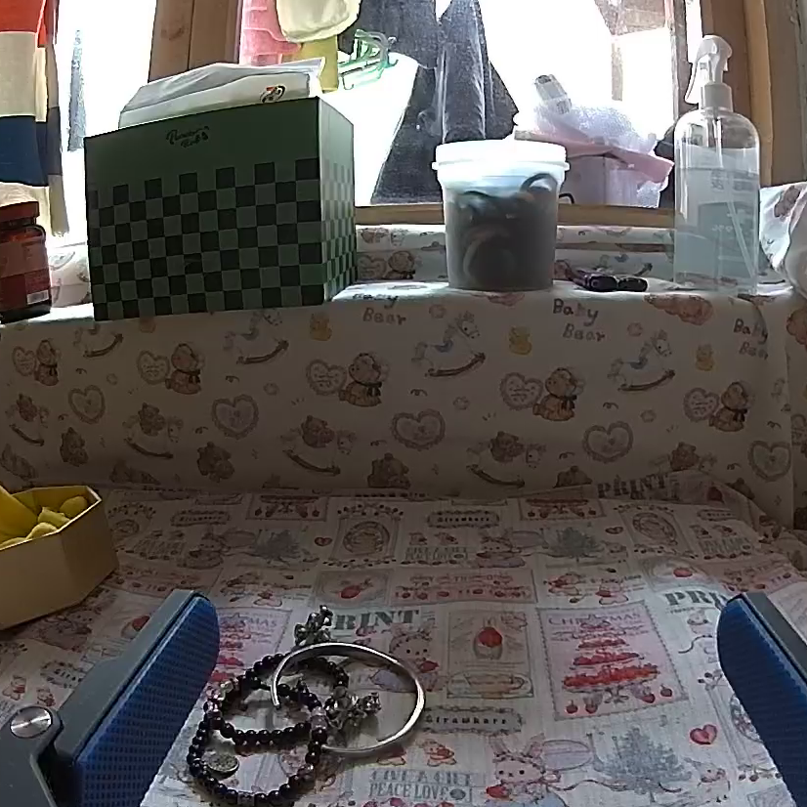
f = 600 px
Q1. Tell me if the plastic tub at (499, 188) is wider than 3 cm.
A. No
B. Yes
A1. B.

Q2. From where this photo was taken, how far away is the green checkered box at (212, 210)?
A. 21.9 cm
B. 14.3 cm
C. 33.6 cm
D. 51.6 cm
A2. C.

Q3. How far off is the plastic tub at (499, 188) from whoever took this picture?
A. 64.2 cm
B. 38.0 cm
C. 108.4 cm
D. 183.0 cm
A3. B.

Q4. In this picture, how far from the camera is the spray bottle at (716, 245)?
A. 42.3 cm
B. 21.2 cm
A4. A.

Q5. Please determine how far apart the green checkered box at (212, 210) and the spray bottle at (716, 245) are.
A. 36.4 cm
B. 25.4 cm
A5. A.

